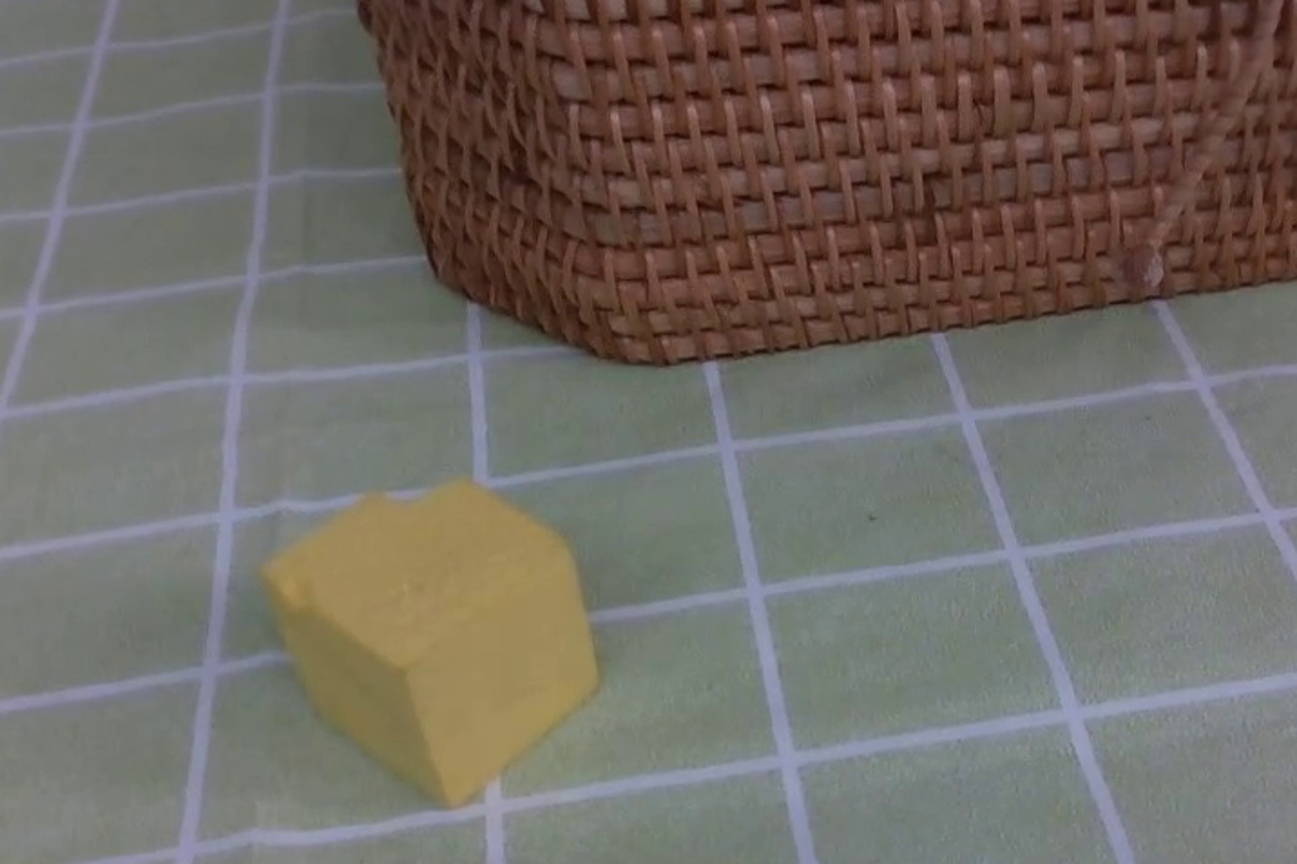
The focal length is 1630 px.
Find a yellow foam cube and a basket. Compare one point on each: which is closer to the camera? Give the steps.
Yellow foam cube: pixel (432, 614), depth ≈ 24.4 cm
Basket: pixel (754, 153), depth ≈ 30.8 cm
Compare the depths: 24.4 < 30.8
Closer to the camera: yellow foam cube
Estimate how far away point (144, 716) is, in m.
0.279
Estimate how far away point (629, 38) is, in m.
0.292
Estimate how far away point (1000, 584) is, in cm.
29.1
